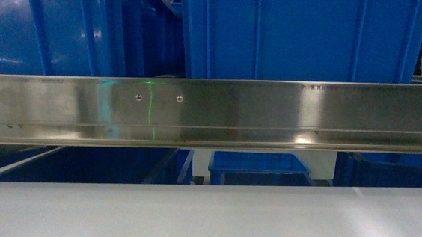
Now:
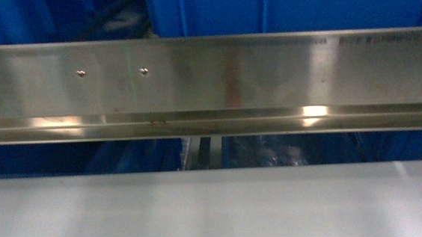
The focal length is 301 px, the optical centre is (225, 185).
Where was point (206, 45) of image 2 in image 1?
[221, 83]
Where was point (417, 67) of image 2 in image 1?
[352, 106]
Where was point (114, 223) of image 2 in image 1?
[138, 212]
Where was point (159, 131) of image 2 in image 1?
[181, 143]
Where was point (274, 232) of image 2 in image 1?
[262, 221]
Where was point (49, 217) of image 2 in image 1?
[86, 207]
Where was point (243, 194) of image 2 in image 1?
[238, 199]
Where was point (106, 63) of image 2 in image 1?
[156, 90]
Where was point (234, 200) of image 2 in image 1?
[231, 202]
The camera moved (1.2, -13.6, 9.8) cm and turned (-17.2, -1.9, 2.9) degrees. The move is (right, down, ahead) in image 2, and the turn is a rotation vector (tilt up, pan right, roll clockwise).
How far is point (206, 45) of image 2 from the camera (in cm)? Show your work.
Match in image 1: (221, 83)
Lens distortion: small
Corrected for the turn = (221, 83) rotated by (17.2, 1.9, -2.9) degrees = (223, -33)
Shift in y = -33 − 45 = -78 px
Pixels from centre = -33 − 185 = -218 px
Depth = (focal length × move down − pixels from centre × move ahead) / shift = (301 × (-13.6) − (-218) × 9.8) / (-78) = (-4093.6 − (-2136.4)) / (-78) = -1957.2 / (-78) = 25.1 cm
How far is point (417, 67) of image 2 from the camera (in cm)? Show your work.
Match in image 1: (352, 106)
Lens distortion: small
Corrected for the turn = (352, 106) rotated by (17.2, 1.9, -2.9) degrees = (376, -13)
Shift in y = -13 − 67 = -80 px
Pixels from centre = -13 − 185 = -198 px
Depth = (focal length × move down − pixels from centre × move ahead) / shift = (301 × (-13.6) − (-198) × 9.8) / (-80) = (-4093.6 − (-1940.4)) / (-80) = -2153.2 / (-80) = 26.9 cm
